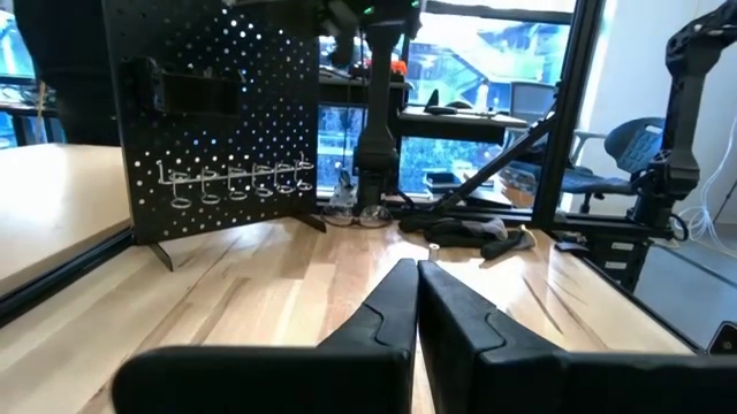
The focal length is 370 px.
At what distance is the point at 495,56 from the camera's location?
3.179 meters

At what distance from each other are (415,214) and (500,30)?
2990 mm

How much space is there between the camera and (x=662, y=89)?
277.8 centimetres

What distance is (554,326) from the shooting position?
435 mm

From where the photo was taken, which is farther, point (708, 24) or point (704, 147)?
point (704, 147)

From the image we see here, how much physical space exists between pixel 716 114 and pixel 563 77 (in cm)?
316.5

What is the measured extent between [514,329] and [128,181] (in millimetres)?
539

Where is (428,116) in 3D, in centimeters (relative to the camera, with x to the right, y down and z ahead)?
(15.9, -26.3, 103.3)

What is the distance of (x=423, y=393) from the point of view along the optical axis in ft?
1.055

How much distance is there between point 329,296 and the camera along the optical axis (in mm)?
463

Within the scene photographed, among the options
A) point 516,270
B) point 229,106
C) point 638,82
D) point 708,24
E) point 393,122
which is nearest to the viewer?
point 229,106

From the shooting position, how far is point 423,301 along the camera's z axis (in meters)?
0.086

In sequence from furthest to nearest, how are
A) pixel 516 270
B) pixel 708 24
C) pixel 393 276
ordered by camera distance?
pixel 708 24 → pixel 516 270 → pixel 393 276

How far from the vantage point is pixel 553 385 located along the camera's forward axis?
35 millimetres

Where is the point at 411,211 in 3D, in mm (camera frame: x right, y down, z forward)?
(82, -1, 766)

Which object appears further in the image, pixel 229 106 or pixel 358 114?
pixel 358 114

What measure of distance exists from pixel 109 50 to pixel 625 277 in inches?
38.79

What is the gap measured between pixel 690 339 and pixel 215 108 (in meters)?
0.600

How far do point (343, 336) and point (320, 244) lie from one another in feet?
1.838

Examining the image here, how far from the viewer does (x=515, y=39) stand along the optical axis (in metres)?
3.135

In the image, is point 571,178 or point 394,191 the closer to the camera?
point 394,191

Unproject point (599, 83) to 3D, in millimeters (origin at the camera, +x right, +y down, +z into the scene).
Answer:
(1761, -992, 2856)

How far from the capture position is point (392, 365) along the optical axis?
3.7cm
